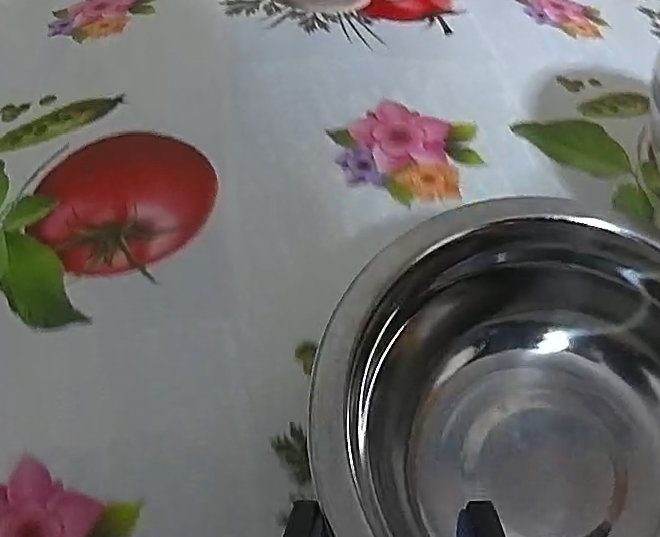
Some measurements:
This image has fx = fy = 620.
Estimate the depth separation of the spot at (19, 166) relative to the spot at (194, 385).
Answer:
0.048 m
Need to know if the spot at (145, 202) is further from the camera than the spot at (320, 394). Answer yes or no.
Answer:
yes
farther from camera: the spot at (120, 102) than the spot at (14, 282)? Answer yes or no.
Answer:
yes
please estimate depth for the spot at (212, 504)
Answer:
0.145 m
